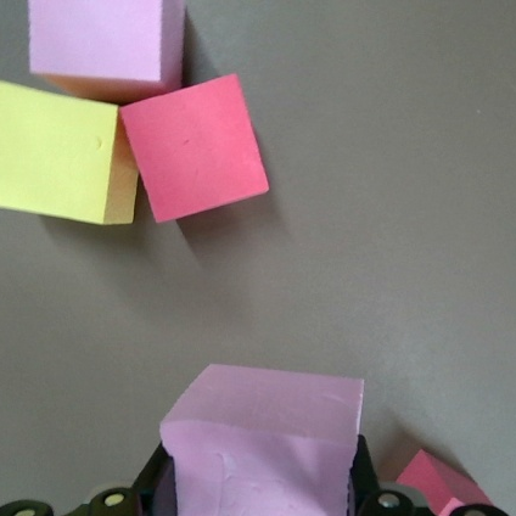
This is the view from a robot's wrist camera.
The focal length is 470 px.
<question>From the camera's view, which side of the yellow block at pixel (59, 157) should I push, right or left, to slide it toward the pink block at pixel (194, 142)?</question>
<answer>Left</answer>
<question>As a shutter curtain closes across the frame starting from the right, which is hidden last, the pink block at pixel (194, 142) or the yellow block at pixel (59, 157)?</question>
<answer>The yellow block</answer>
